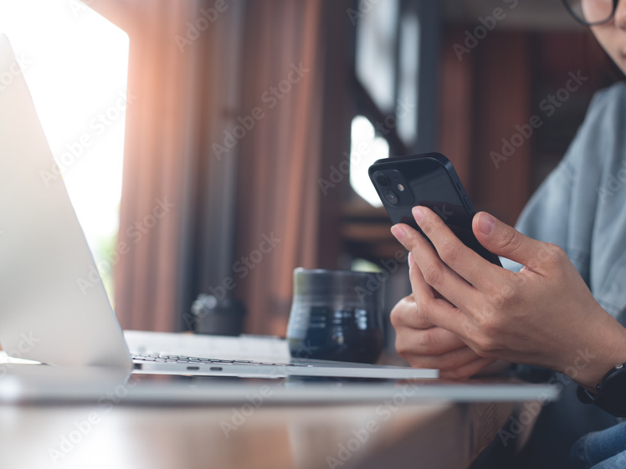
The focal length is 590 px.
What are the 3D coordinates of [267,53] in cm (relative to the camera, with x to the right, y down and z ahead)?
(-20, -78, 253)

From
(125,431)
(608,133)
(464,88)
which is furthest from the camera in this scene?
(464,88)

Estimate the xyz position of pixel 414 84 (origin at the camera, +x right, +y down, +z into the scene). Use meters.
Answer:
(0.72, -1.07, 4.21)

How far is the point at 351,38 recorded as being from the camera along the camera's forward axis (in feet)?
10.8

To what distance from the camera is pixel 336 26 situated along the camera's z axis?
291 centimetres

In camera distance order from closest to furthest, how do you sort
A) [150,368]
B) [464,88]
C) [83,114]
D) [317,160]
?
1. [150,368]
2. [83,114]
3. [317,160]
4. [464,88]

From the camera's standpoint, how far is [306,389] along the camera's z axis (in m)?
0.43

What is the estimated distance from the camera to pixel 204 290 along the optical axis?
242 centimetres

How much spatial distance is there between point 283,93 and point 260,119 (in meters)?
0.15

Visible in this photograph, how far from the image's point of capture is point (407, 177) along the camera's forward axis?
60cm

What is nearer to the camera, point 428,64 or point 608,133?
point 608,133

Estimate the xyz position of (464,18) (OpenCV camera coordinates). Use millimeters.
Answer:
(1373, -1952, 5346)

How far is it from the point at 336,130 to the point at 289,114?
16.0 inches

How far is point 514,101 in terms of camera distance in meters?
5.62

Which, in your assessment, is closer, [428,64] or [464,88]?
[428,64]

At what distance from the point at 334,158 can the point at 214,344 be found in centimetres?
206

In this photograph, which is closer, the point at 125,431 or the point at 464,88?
the point at 125,431

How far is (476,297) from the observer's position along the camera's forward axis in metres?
0.61

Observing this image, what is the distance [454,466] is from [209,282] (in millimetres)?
2100

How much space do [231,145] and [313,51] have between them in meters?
0.55

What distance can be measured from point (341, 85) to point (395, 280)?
1392 mm

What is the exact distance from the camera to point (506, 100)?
5638 millimetres

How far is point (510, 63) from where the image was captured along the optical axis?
5.65 meters
